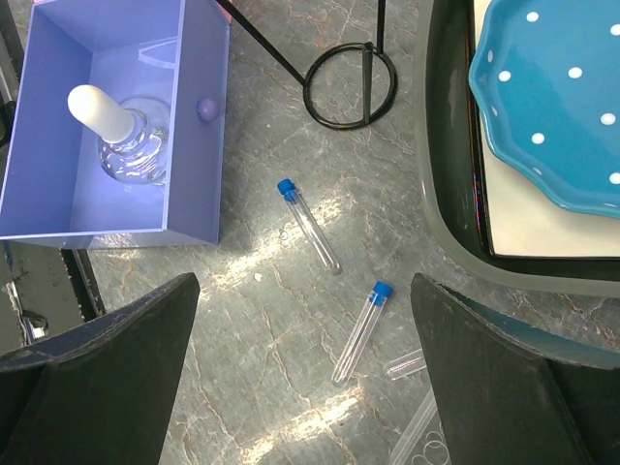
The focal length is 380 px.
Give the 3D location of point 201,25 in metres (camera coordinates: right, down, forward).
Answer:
(-0.092, -0.179, 0.324)

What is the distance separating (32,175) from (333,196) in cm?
27.3

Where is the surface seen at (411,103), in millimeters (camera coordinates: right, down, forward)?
(85, -108, 313)

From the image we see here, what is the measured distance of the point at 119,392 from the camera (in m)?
0.088

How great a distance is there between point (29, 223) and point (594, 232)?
0.437m

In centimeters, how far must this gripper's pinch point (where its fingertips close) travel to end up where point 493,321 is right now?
7.3

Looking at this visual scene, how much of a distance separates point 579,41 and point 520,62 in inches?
1.36

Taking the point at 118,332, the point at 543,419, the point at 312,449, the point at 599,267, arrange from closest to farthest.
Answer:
the point at 543,419
the point at 118,332
the point at 599,267
the point at 312,449

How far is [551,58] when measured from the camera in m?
0.241

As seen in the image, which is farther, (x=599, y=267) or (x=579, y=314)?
(x=579, y=314)

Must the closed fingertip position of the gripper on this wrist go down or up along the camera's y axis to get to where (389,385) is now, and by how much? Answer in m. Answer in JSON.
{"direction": "down", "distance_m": 0.091}

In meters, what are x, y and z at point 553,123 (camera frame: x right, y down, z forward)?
(0.154, -0.069, 0.235)

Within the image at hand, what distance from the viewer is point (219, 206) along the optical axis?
342 millimetres

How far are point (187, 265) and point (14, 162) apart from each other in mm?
172

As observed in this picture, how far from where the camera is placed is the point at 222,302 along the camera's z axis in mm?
324

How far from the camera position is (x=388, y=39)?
32.9cm

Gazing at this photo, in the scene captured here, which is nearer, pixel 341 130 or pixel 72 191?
pixel 341 130

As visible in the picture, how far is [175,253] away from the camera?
0.345m

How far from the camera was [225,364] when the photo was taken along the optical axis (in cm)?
31.3

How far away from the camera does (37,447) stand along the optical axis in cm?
6.3

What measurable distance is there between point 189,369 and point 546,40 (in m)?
0.361

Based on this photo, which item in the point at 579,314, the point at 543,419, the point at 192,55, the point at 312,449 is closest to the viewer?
the point at 543,419

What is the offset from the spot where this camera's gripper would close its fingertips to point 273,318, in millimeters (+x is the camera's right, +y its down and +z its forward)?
(-26, 49, 161)

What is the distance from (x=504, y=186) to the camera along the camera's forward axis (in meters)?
0.249

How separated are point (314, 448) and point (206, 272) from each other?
0.166 metres

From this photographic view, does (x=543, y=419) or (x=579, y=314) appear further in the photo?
(x=579, y=314)

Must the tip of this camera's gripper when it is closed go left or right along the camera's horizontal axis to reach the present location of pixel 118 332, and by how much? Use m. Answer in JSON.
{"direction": "left", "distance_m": 0.043}
